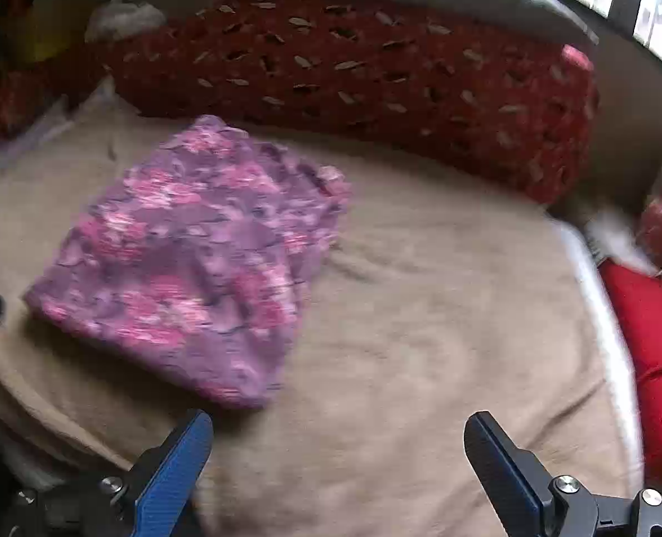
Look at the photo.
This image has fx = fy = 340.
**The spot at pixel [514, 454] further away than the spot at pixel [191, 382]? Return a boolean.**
False

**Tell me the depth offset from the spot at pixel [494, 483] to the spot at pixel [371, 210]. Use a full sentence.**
Measured from the camera, the spot at pixel [371, 210] sits behind the spot at pixel [494, 483] by 304 mm.

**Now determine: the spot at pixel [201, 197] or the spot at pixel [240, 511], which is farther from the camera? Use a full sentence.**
Checking the spot at pixel [201, 197] against the spot at pixel [240, 511], the farther from the camera turns out to be the spot at pixel [201, 197].

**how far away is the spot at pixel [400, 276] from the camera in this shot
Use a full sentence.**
From the lens, the spot at pixel [400, 276] is about 303 mm away.

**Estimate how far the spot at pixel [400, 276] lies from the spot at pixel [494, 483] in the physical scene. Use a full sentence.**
The 3D distance between the spot at pixel [494, 483] and the spot at pixel [400, 276] comes to 237 mm.

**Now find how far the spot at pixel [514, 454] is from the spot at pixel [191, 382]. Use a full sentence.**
The estimated distance from the spot at pixel [514, 454] to the spot at pixel [191, 382] is 169 mm.

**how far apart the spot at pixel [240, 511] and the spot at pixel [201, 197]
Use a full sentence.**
The straight-line distance between the spot at pixel [240, 511] and the spot at pixel [201, 197] is 247 mm.

